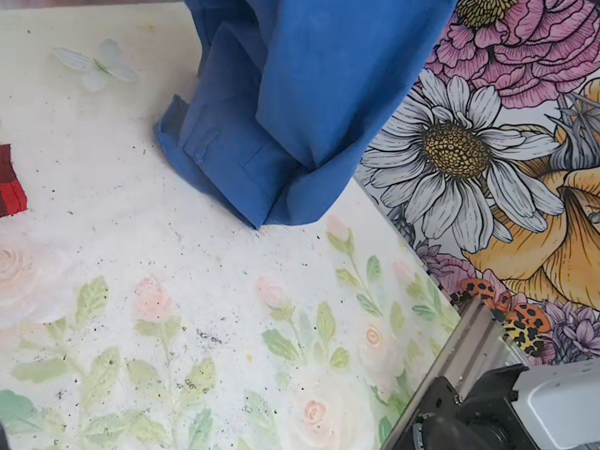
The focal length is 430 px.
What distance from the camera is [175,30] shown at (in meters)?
0.70

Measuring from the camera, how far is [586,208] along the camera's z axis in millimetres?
699

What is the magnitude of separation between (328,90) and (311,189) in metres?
0.12

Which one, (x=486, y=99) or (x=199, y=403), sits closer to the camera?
(x=199, y=403)

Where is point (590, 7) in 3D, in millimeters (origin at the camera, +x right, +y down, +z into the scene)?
(363, -262, 612)

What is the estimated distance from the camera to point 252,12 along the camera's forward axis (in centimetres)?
44.3

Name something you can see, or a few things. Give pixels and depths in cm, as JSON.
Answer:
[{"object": "stitched hem", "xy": [208, 147], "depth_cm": 52.1}]

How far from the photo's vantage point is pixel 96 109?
51.8 centimetres

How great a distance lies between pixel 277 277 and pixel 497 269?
42.3 cm

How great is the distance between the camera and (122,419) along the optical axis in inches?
14.83

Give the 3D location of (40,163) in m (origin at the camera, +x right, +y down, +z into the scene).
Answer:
(-0.295, -0.065, 0.437)

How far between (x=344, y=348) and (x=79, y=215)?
36.7 cm

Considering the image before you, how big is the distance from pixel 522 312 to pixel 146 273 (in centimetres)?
64.2

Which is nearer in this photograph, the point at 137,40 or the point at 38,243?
the point at 38,243

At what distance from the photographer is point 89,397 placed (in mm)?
367

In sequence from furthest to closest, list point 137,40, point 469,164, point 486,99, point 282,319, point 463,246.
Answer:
point 463,246
point 469,164
point 486,99
point 137,40
point 282,319

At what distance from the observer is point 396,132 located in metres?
0.81

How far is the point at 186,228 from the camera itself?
0.52 meters
